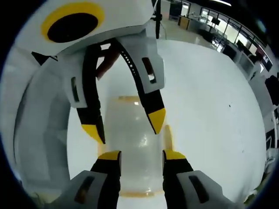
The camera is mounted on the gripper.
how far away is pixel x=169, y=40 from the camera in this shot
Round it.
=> 18 in
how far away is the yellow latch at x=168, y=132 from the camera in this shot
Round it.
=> 8 in
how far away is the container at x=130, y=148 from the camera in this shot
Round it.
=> 8 in
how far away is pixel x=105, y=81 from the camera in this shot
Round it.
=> 11 in
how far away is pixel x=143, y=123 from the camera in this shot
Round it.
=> 9 in
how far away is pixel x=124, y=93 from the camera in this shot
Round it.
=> 10 in
